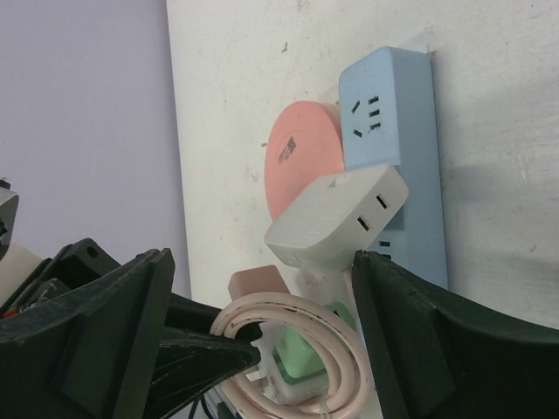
> Which is at less depth: the pink coil at 320,345 or point 540,79?
Point 540,79.
> depth of the white plug block at 338,219
No need to be exact.
Roughly 0.16 m.
> Range to point 548,364? No need to be exact.
Roughly 0.05 m.
> For point 373,20 and point 482,345, whose distance to the camera is larger?
Point 373,20.
> Check whether point 553,137 lies at a greater depth than point 230,183.
No.
> How far does point 409,247 lie from the point of view of this shot? No need to be exact.
Roughly 0.17 m.
> Measure how far the pink coil at 320,345 and the white plug block at 338,219 are from each other. No need to be exact.
Roughly 0.08 m.
